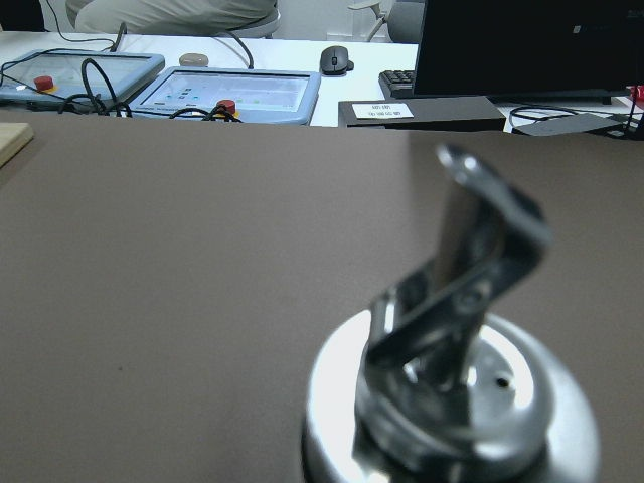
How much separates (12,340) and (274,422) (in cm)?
17.9

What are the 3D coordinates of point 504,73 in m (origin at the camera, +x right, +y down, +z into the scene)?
(0.212, -0.194, 0.543)

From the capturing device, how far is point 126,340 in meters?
0.30

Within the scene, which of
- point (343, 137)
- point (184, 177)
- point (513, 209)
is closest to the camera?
point (513, 209)

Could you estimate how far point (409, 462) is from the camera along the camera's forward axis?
15.8cm

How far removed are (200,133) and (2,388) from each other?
33.1cm

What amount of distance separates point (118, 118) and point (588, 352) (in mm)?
528

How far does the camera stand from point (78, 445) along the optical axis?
242mm

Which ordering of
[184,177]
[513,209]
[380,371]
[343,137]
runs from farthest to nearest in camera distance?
[343,137] > [184,177] > [380,371] > [513,209]

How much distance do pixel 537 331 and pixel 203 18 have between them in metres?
1.26

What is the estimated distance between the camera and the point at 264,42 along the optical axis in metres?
1.11

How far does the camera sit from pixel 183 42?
3.635ft

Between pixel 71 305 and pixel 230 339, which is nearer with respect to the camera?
pixel 230 339

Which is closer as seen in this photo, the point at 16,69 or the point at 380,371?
the point at 380,371

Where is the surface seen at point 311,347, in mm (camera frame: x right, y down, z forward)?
(-7, 68, 294)

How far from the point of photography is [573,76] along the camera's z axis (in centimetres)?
55.7

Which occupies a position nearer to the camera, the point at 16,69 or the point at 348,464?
the point at 348,464

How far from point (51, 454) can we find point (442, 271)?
8.66 inches

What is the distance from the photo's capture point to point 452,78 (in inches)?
21.23

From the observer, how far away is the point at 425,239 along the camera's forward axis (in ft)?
1.25

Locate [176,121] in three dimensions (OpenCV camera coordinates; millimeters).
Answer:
(-171, -139, 544)

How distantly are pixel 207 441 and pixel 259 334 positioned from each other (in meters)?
0.07

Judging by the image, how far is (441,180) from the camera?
45.1 cm
